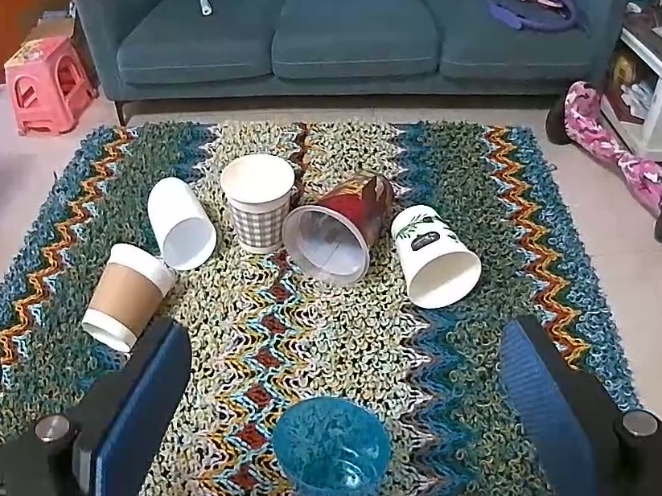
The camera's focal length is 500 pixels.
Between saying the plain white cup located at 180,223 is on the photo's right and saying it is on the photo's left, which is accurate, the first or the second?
the second
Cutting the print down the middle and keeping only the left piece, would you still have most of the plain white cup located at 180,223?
yes
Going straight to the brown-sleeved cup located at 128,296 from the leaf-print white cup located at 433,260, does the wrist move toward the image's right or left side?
left
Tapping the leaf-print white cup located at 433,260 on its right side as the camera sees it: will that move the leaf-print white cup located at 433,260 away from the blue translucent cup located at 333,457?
no
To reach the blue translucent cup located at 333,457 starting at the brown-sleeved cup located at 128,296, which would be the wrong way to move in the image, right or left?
left
